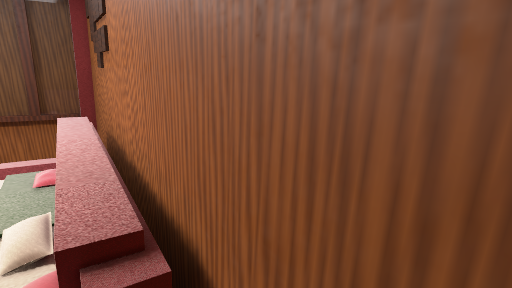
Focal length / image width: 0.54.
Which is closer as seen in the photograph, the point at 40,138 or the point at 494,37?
the point at 494,37

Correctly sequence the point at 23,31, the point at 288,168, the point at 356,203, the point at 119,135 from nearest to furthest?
the point at 356,203
the point at 288,168
the point at 119,135
the point at 23,31

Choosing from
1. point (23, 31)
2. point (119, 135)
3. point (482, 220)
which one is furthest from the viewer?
point (23, 31)

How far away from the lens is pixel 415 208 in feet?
1.059

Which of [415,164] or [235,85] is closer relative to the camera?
[415,164]

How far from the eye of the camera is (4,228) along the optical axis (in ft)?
5.138

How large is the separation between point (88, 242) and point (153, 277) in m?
0.203

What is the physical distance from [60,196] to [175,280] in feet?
1.860

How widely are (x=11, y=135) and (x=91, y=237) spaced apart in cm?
347.2

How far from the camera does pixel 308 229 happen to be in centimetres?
47.7

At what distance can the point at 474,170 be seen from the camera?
272mm

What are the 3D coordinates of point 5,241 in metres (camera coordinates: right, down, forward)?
(-1.220, 0.475, 1.385)

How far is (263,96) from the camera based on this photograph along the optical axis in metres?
0.546

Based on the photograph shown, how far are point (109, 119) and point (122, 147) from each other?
60.9 centimetres

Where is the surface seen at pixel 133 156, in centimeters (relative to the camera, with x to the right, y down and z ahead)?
(-74.7, 7.6, 173.4)

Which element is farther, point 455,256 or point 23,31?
point 23,31

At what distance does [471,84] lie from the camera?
26.7cm

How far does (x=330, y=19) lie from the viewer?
0.395 m

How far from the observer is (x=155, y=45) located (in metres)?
1.110

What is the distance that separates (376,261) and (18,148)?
421.3 cm

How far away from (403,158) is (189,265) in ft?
3.019

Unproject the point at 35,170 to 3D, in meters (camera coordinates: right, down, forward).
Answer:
(-1.896, 0.228, 2.444)

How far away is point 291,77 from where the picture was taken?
18.67 inches
